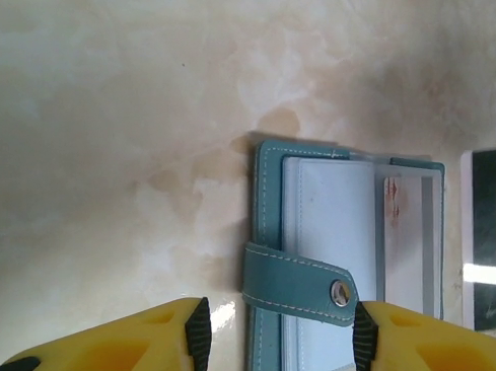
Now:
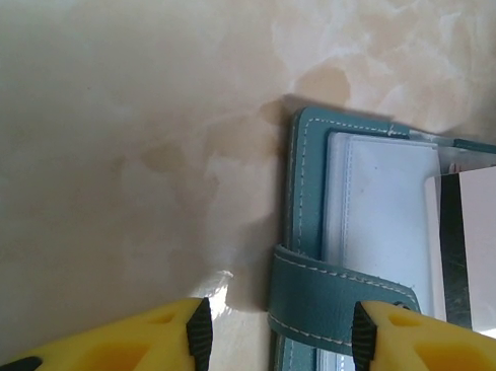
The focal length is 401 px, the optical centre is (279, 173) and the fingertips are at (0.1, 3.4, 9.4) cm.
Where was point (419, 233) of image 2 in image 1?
[359, 230]
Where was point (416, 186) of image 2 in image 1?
[356, 195]
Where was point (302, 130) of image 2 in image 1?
[263, 156]
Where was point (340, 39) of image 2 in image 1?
[290, 87]
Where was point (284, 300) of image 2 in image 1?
[253, 279]
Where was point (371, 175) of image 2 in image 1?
[318, 188]
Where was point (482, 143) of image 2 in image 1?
[416, 160]
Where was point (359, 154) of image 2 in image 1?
[308, 173]
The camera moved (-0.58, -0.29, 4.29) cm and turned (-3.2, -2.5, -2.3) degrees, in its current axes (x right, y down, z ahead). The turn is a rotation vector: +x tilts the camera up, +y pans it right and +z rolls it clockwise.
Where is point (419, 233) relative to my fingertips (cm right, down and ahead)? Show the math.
In image 1: (359, 230)
Lens distortion: small
With the camera's turn undone = (359, 230) rotated by (3.2, 2.5, 2.3) degrees = (375, 211)
Shift in x = 375 - 419 = -44 px
Pixels from centre = 375 - 279 = 96 px
Depth = (focal length * move right - pixels from centre * move ahead) / shift = (401 * (-0.58) - 96 * 4.29) / (-44) = (-232.58 - 411.84) / (-44) = -644.42 / (-44) = 14.6 cm
Right of the camera = (x - centre x) * depth / focal length = (419 - 279) * 14.6 / 401 = 5.1 cm
Down from the camera = (y - centre y) * depth / focal length = (233 - 173) * 14.6 / 401 = 2.2 cm
From the fingertips = (right, down, depth) - fingertips = (5.1, 2.2, 14.6) - (0.1, 3.4, 9.4) = (5.0, -1.2, 5.2) cm
Between the fingers? no
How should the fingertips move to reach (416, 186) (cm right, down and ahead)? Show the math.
In image 1: (356, 195)
Lens distortion: small
With the camera's turn undone = (356, 195) rotated by (3.2, 2.5, 2.3) degrees = (374, 176)
Shift in x = 374 - 416 = -42 px
Pixels from centre = 374 - 279 = 95 px
Depth = (focal length * move right - pixels from centre * move ahead) / shift = (401 * (-0.58) - 95 * 4.29) / (-42) = (-232.58 - 407.55) / (-42) = -640.13 / (-42) = 15.2 cm
Right of the camera = (x - centre x) * depth / focal length = (416 - 279) * 15.2 / 401 = 5.2 cm
Down from the camera = (y - centre y) * depth / focal length = (186 - 173) * 15.2 / 401 = 0.5 cm
From the fingertips = (right, down, depth) - fingertips = (5.2, 0.5, 15.2) - (0.1, 3.4, 9.4) = (5.1, -2.9, 5.8) cm
Between the fingers? no
